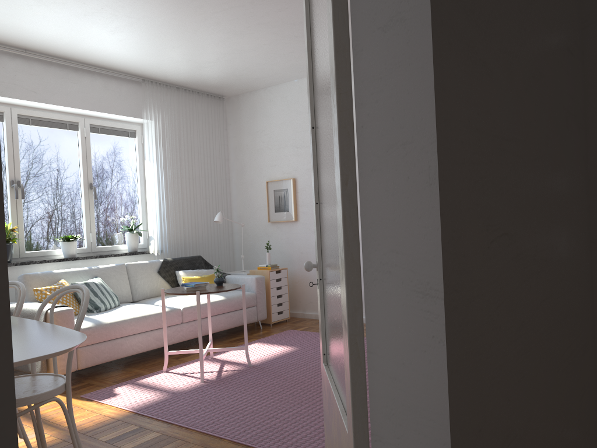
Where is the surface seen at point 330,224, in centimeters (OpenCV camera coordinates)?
(5, -1, 84)

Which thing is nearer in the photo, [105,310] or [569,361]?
[569,361]

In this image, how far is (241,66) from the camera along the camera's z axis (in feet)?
18.5

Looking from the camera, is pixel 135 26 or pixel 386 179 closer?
pixel 386 179

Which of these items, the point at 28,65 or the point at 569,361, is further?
the point at 28,65

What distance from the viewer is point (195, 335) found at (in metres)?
4.96

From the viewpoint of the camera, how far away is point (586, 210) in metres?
1.41

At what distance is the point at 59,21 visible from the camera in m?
4.23

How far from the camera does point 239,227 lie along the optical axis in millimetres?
6954

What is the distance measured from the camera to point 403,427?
0.60 m

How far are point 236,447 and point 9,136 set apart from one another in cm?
389

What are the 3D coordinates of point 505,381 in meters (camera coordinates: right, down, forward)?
(0.30, 0.21, 0.75)

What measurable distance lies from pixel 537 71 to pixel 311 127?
439 millimetres

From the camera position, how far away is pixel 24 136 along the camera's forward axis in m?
5.10

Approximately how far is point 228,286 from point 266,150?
2786 mm

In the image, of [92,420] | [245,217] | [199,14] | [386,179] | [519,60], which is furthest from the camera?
[245,217]

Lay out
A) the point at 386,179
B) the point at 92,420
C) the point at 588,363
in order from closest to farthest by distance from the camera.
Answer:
the point at 386,179, the point at 588,363, the point at 92,420

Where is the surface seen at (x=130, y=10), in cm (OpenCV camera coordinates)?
(-133, -176, 409)

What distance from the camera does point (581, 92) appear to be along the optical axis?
4.58 feet

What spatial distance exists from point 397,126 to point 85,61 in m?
5.41

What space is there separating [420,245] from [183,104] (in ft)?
20.1

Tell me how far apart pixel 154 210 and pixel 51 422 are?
9.99 ft

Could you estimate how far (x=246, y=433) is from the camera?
9.38ft
